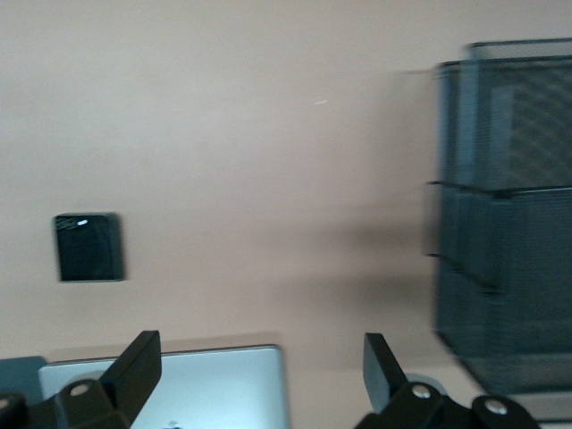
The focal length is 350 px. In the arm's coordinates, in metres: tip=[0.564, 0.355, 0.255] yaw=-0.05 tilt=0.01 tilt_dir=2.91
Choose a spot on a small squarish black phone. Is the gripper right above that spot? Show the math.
Small squarish black phone: at (88, 248)
Where the gripper would land: (278, 240)
Error right in the picture ~ -0.228 m
Error up in the picture ~ -0.005 m
Picture right, in the arm's axes = (cos(yaw), sin(yaw)) = (cos(-0.05), sin(-0.05)) = (0.999, -0.050)
Picture up, in the arm's axes = (-sin(yaw), cos(yaw)) = (0.050, 0.999)
Move = error right * picture right + error up * picture up = -0.228 * (0.999, -0.050) + (-0.005) * (0.050, 0.999) = (-0.228, 0.006) m
New position = tip + move = (0.564, 0.355) + (-0.228, 0.006) = (0.336, 0.361) m
Distance to move = sqrt((-0.228)**2 + 0.006**2) = 0.228 m
Lined up (within 0.02 m)? 0.228 >= 0.02, so no
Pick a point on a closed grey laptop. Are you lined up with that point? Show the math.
Closed grey laptop: at (180, 385)
Where the gripper would land: (278, 240)
Error right in the picture ~ -0.129 m
Error up in the picture ~ -0.188 m
Picture right, in the arm's axes = (cos(yaw), sin(yaw)) = (cos(-0.05), sin(-0.05)) = (0.999, -0.050)
Picture up, in the arm's axes = (-sin(yaw), cos(yaw)) = (0.050, 0.999)
Move = error right * picture right + error up * picture up = -0.129 * (0.999, -0.050) + (-0.188) * (0.050, 0.999) = (-0.138, -0.181) m
New position = tip + move = (0.564, 0.355) + (-0.138, -0.181) = (0.426, 0.174) m
Distance to move = sqrt((-0.138)**2 + (-0.181)**2) = 0.228 m
Lined up (within 0.02 m)? 0.228 >= 0.02, so no
